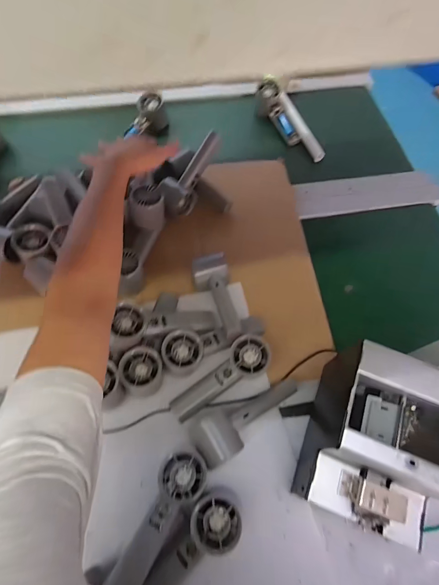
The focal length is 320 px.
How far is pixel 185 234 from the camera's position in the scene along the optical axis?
0.597 metres

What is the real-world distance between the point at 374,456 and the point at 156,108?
0.734 meters

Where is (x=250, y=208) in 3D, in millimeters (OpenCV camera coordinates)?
(59, -161, 612)

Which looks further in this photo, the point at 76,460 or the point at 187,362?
the point at 187,362

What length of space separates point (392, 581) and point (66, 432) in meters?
0.430

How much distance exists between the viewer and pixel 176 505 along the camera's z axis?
0.374m

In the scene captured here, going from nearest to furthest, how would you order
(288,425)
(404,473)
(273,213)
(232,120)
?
(404,473)
(288,425)
(273,213)
(232,120)

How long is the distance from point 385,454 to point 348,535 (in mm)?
170

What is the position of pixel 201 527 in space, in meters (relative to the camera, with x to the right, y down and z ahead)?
(-0.020, 0.264, 0.359)

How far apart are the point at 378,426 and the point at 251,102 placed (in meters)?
0.708

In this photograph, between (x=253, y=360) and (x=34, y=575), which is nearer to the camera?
(x=34, y=575)

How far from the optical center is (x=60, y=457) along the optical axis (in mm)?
223

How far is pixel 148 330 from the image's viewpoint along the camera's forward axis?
1.480 ft

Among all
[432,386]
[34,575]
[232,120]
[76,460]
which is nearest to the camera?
[34,575]

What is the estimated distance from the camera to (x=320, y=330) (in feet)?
1.714

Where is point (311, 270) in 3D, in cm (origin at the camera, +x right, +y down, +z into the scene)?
(16.2, -3.9, 56.1)

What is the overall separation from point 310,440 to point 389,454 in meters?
0.142

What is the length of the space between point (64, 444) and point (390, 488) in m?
0.348

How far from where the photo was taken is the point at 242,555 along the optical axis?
1.272 ft

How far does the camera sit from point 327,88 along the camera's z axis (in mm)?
779

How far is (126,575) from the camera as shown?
1.104 feet

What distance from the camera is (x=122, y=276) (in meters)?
0.497

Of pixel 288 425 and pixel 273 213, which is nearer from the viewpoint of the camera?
pixel 288 425
